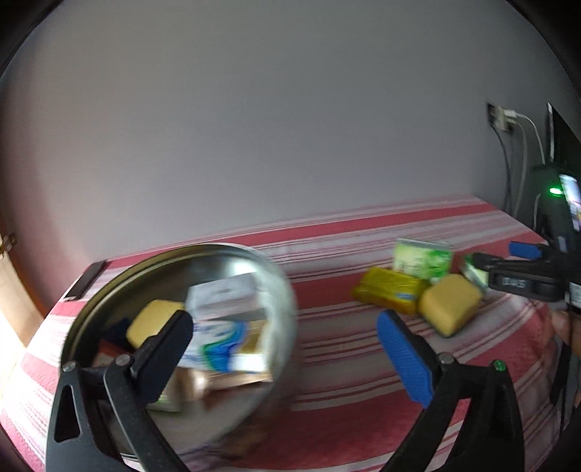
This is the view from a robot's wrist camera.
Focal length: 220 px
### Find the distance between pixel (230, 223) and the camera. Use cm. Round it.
46 cm

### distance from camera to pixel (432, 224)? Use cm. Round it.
37 cm

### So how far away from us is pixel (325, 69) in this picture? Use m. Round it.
0.31 m

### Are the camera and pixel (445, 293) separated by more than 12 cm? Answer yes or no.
yes

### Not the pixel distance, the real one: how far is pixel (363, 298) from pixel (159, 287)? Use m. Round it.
0.26 m

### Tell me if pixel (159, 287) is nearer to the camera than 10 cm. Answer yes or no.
no

